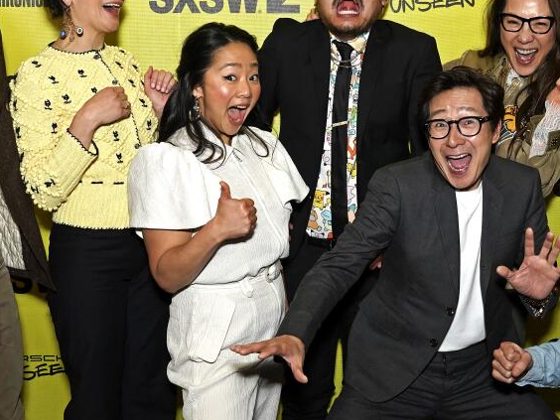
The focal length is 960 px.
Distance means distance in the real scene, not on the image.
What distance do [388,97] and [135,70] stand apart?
76 centimetres

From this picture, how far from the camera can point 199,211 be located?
2417 millimetres

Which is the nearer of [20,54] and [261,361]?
[261,361]

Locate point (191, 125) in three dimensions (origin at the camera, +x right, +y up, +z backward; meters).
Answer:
(-0.23, 0.22, -2.53)

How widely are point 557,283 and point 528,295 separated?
0.12 m

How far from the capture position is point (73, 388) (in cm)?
281

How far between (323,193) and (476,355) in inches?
27.9

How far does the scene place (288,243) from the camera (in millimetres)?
2653

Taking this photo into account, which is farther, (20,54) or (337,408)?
(20,54)

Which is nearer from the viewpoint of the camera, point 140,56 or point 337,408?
point 337,408

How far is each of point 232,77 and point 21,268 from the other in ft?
2.74

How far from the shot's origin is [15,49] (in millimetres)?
3444

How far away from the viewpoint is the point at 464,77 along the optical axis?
101 inches

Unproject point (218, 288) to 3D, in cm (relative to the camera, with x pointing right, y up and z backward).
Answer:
(-16, -20, -248)

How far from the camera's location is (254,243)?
252cm

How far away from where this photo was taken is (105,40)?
3463 mm

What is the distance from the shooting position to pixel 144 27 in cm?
345

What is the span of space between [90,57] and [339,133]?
0.76 m

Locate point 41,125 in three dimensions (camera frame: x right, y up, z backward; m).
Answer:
(-0.65, 0.23, -2.71)

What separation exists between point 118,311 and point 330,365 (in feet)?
2.35

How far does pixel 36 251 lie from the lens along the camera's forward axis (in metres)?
2.75
